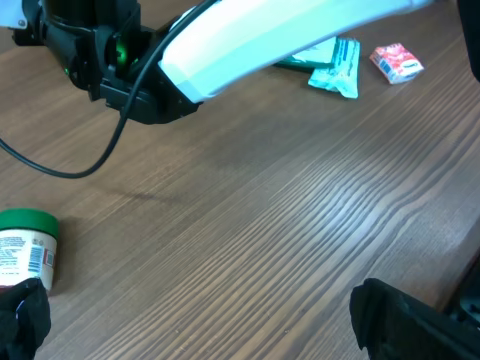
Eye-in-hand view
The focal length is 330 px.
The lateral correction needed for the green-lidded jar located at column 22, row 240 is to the left.
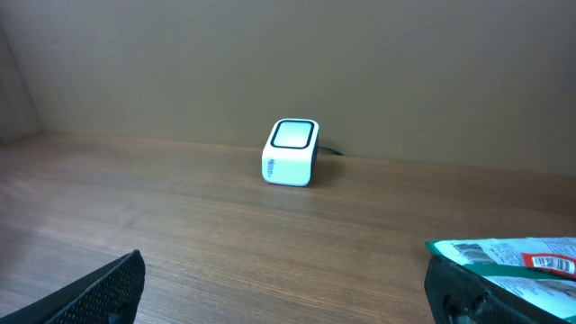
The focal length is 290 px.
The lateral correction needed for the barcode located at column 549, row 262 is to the right.
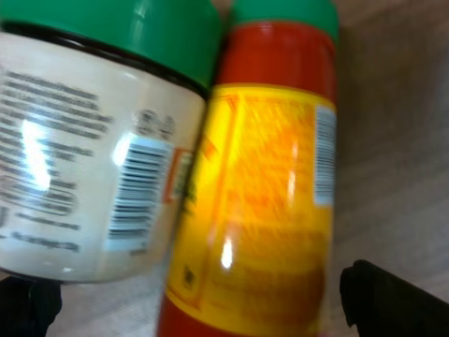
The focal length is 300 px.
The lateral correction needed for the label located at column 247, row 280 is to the right.
